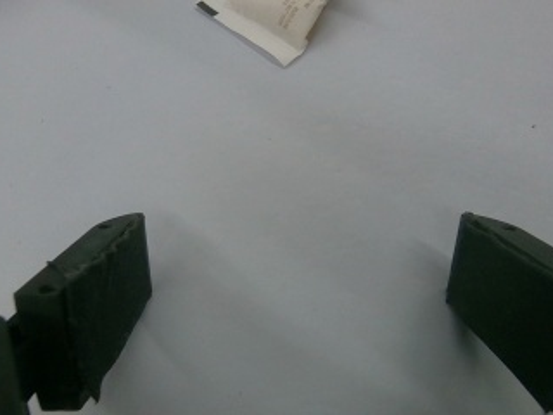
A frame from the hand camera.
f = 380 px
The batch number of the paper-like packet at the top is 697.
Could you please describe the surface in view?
A plain, pale grey or white surface
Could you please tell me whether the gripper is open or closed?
The gripper is open, with a wide gap between its two jaws.
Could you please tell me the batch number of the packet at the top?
The batch number of the packet is 697.
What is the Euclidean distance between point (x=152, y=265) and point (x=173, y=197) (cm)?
It comes to 2.1 centimeters.
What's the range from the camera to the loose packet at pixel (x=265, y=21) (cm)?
Around 14.3 centimeters.
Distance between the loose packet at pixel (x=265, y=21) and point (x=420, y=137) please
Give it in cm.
Just about 7.3 centimeters.
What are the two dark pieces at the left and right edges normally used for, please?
They are gripper fingers, normally used for grasping and holding objects.
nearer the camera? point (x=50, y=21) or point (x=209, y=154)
Point (x=209, y=154) sits closer.
